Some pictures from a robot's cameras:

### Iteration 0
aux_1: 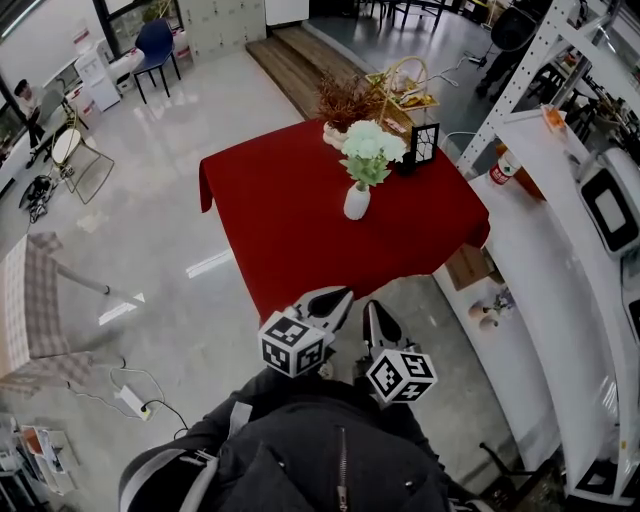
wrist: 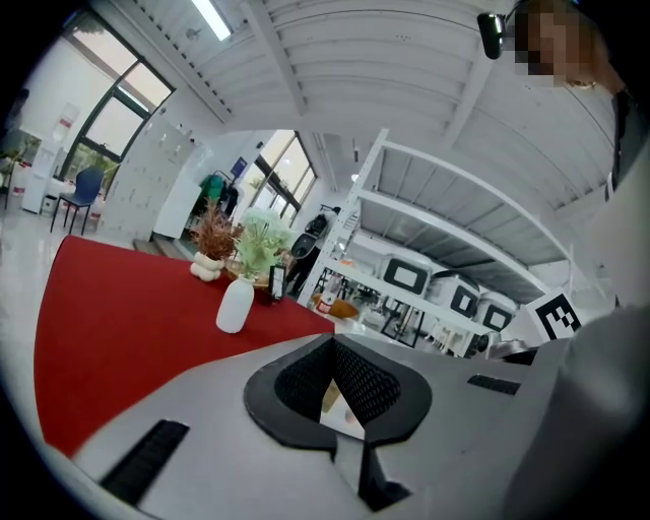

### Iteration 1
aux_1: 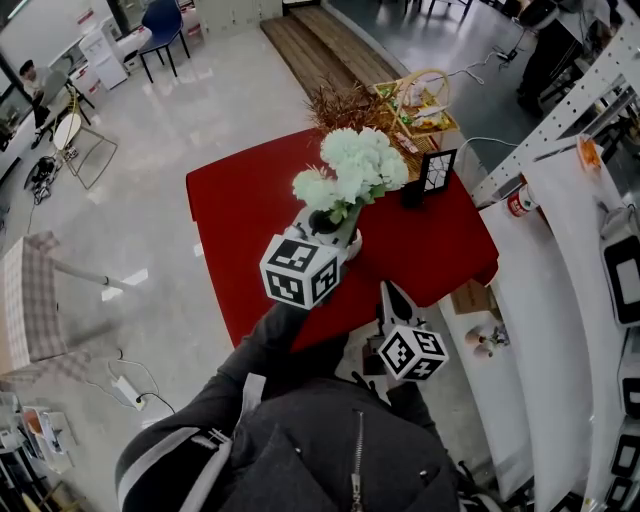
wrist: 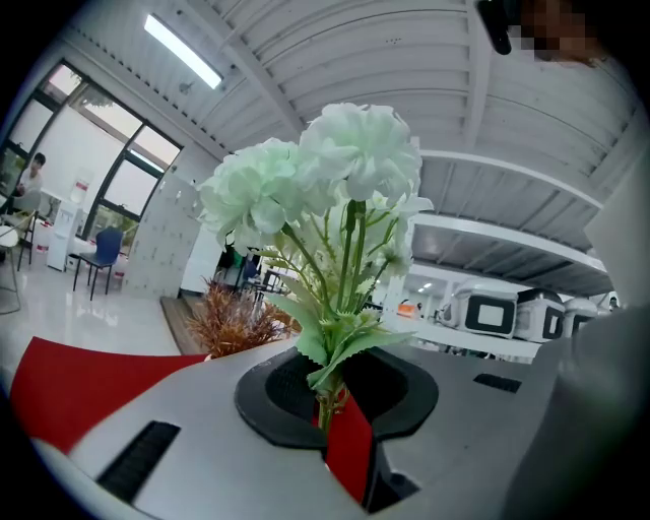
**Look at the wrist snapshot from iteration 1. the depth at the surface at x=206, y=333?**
The surface at x=206, y=333 lies at roughly 0.2 m from the camera.

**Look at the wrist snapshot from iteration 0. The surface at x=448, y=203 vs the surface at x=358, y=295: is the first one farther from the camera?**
No.

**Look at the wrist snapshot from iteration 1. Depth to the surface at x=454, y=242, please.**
The estimated depth of the surface at x=454, y=242 from the camera is 0.6 m.

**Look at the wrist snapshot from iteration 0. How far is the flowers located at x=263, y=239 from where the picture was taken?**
The flowers located at x=263, y=239 has a depth from the camera of 0.3 m.

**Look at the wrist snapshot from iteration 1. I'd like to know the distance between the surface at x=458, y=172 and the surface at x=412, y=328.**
Taking depth into account, the surface at x=458, y=172 and the surface at x=412, y=328 are 0.9 m apart.

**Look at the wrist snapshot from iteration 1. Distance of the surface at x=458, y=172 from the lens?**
Measured from the camera, the surface at x=458, y=172 is 0.6 m away.

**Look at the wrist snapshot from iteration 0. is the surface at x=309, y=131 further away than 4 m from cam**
No.

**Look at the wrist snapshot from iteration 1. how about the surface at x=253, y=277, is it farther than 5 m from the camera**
No.

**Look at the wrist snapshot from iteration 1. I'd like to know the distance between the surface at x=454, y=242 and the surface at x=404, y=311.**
Straight-line distance, the surface at x=454, y=242 to the surface at x=404, y=311: 0.4 m.

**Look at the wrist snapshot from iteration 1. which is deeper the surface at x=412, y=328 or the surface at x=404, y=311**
Looking at the surface at x=412, y=328 and the surface at x=404, y=311, the one further back is the surface at x=404, y=311.

